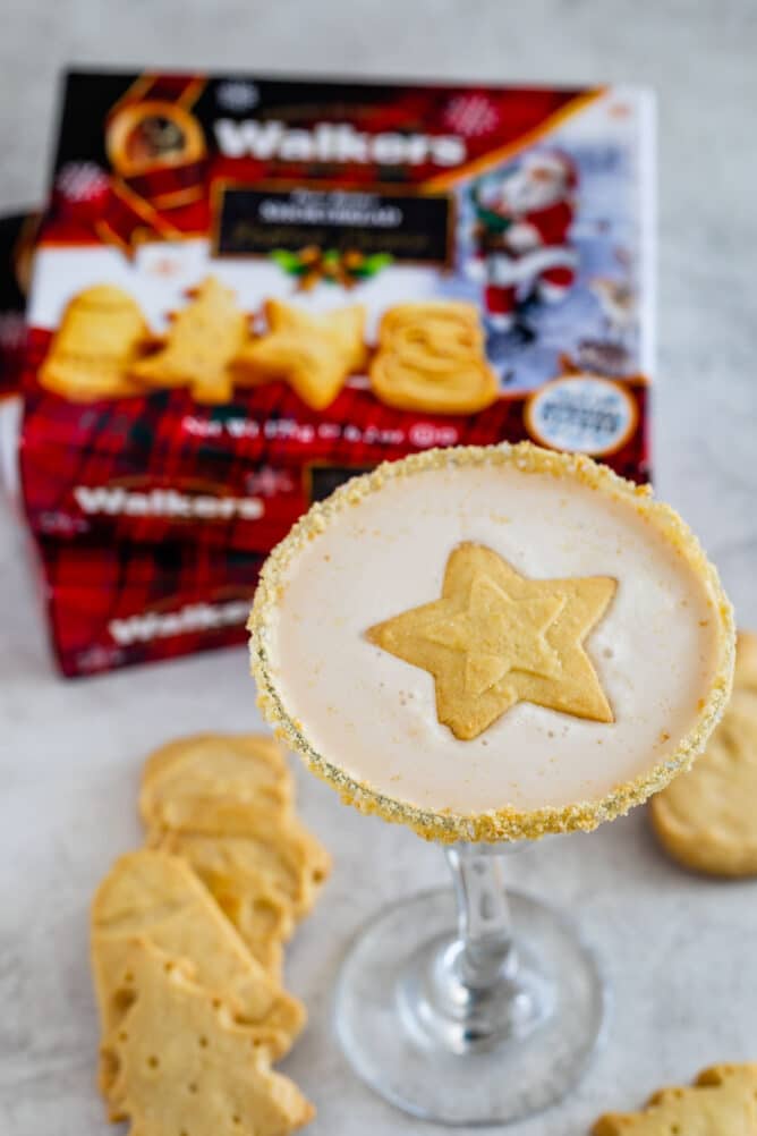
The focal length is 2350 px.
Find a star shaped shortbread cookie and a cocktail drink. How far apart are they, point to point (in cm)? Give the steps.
Star shaped shortbread cookie: at (503, 641), depth ≈ 52.5 cm
Cocktail drink: at (488, 738), depth ≈ 51.6 cm
Gap in the image plane ≈ 2.1 cm
Depth gap = 52.5 - 51.6 = 0.9 cm
Straight-line distance = √(gap in the image plane² + depth gap²) = √(2.1² + 0.9²) = 2.3 cm
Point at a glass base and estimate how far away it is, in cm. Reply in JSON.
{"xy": [466, 1024], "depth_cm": 63.5}
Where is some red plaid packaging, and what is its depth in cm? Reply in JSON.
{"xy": [315, 308], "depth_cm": 66.8}
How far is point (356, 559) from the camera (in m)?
0.540
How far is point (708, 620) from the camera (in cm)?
52.7
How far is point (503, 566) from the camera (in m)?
0.536
